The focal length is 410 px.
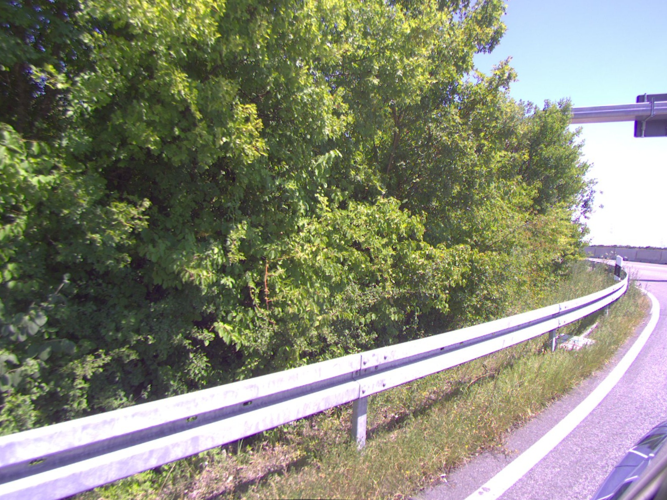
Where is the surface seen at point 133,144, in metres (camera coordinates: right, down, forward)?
(-1.40, -0.71, 2.81)

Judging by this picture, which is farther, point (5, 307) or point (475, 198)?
point (475, 198)

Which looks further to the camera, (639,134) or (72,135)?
(639,134)

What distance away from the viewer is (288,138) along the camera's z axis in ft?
11.0

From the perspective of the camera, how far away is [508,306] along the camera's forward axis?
887cm

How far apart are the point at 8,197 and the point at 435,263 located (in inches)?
141

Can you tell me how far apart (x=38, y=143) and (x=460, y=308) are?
5650mm

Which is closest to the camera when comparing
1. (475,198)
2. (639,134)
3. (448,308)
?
(475,198)

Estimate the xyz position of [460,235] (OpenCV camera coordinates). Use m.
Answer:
(1.84, -0.21, 6.18)

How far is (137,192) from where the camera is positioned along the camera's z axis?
3.55 m

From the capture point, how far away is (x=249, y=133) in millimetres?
3018

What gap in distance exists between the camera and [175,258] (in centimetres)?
267

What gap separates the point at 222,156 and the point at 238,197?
0.33m

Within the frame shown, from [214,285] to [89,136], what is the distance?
1293 millimetres

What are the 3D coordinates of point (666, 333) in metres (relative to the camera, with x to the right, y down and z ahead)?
(5.82, 1.41, 7.63)

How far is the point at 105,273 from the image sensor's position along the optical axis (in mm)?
2658

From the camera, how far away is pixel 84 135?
8.68 ft

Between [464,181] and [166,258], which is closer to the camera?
[166,258]

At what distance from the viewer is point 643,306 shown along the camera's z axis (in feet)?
33.8

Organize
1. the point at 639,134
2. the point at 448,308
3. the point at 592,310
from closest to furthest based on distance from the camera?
the point at 448,308, the point at 592,310, the point at 639,134

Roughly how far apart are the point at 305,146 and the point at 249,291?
51.7 inches

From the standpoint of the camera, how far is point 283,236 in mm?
3390

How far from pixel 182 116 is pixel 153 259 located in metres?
0.93
